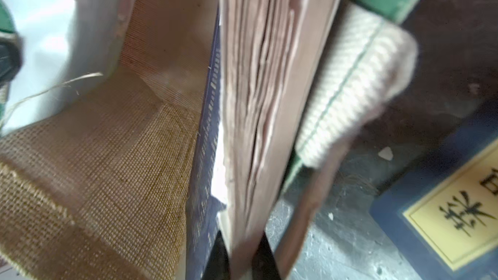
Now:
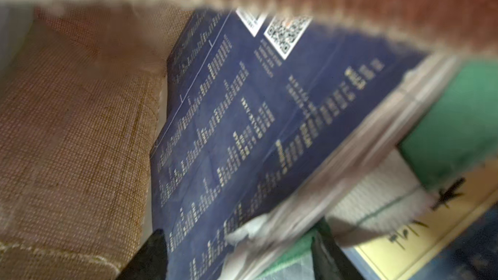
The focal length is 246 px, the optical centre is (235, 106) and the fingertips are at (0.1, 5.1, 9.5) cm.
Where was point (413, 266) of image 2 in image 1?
[478, 250]
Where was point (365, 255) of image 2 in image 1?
[425, 235]
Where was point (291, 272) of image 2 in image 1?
[342, 253]
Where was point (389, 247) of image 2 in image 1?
[453, 232]
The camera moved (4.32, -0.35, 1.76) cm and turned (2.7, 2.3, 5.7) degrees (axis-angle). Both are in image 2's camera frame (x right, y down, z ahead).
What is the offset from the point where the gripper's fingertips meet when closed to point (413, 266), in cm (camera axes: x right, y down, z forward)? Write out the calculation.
Match in image 1: (478, 250)
Lens distortion: small
With the camera's turn undone = (478, 250) rotated by (-2.7, -2.3, -5.7) degrees = (478, 236)
Parallax in x = 478 - 413 = 65 px
Pixels from centre = 478 - 235 = 243 px
Depth = (focal length * move right - pixels from centre * move ahead) / parallax = (246 * 4.32 - 243 * 1.76) / 65 = (1062.72 - 427.68) / 65 = 635.04 / 65 = 9.8 cm
Right of the camera ≈ 7.1 cm
Down from the camera ≈ 5.9 cm
Offset = (right, down, depth) - fingertips = (7.1, 5.9, 9.8) - (0.1, 5.1, 9.5) = (7.0, 0.8, 0.3) cm
Between the fingers? no
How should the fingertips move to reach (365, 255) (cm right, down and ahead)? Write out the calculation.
Match in image 1: (425, 235)
Lens distortion: small
With the camera's turn undone = (425, 235) rotated by (-2.7, -2.3, -5.7) degrees = (426, 227)
Parallax in x = 426 - 365 = 61 px
Pixels from centre = 426 - 235 = 191 px
Depth = (focal length * move right - pixels from centre * move ahead) / parallax = (246 * 4.32 - 191 * 1.76) / 61 = (1062.72 - 336.16) / 61 = 726.56 / 61 = 11.9 cm
Right of the camera ≈ 6.3 cm
Down from the camera ≈ 6.7 cm
Offset = (right, down, depth) - fingertips = (6.3, 6.7, 11.9) - (0.1, 5.1, 9.5) = (6.2, 1.6, 2.4) cm
Between the fingers? no
